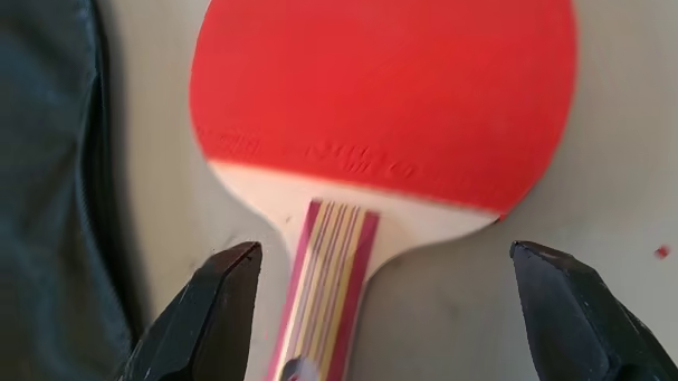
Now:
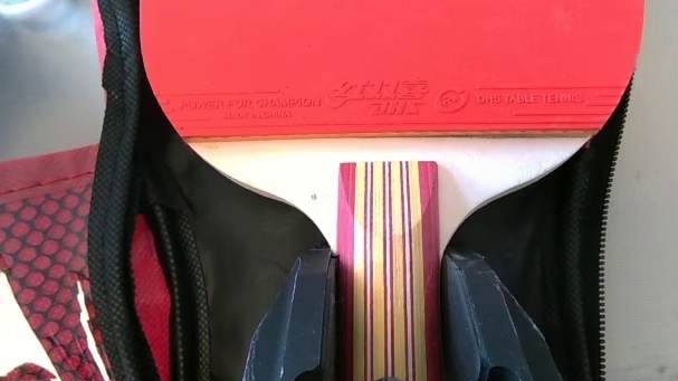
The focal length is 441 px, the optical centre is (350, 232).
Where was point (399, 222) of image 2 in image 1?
moved
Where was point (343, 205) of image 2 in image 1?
moved
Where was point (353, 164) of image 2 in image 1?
moved
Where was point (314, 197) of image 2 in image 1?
moved
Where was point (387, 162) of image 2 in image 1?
moved
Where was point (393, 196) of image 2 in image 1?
moved
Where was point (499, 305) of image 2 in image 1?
on the gripper
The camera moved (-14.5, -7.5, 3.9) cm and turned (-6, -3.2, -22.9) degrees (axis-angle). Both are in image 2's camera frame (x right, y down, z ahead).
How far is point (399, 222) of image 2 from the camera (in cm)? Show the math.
Same point in image 1: it moved, so can't triangulate
Depth by eye ≈ 11.5 cm
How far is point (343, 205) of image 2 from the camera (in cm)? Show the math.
Same point in image 1: it moved, so can't triangulate
Depth by eye ≈ 11.8 cm
